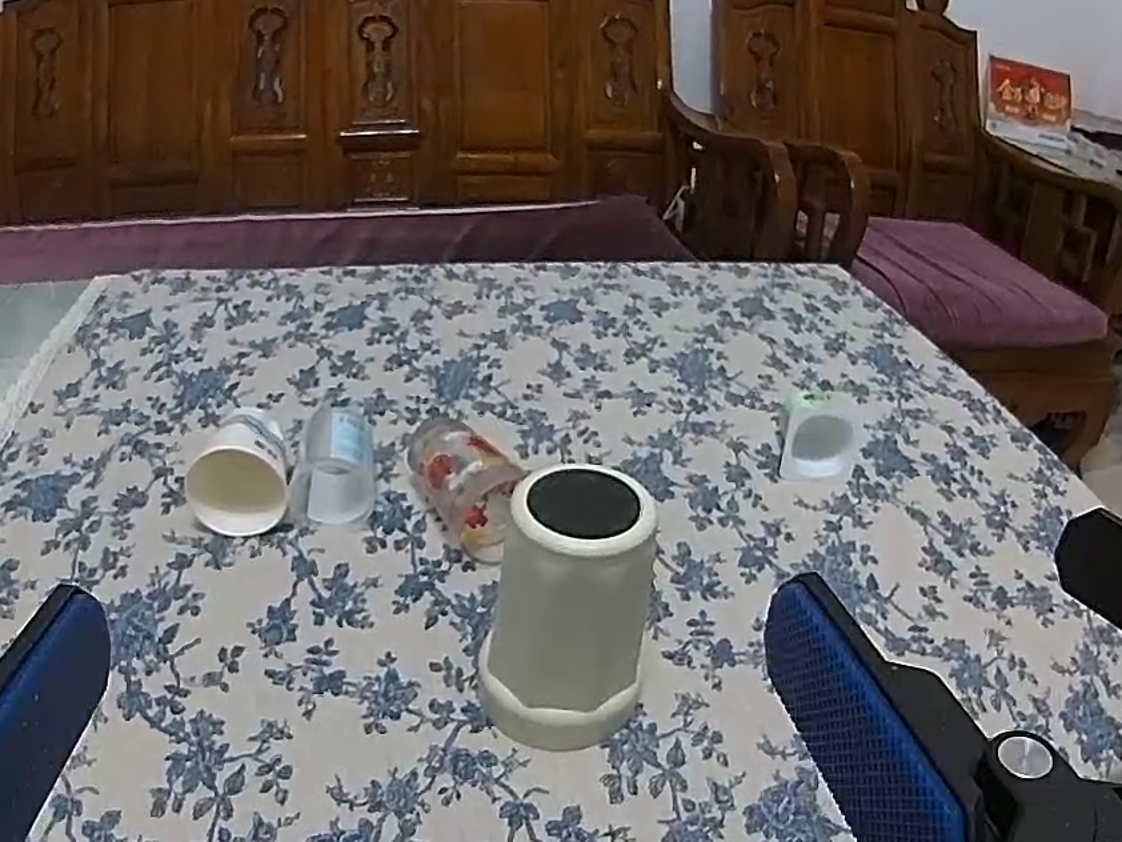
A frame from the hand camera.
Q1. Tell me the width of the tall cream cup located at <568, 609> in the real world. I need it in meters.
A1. 0.07 m

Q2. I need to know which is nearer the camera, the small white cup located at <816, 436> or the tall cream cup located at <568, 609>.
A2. the tall cream cup

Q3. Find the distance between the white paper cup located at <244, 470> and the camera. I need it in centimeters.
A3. 54 cm

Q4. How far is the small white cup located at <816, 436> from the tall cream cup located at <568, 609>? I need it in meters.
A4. 0.34 m

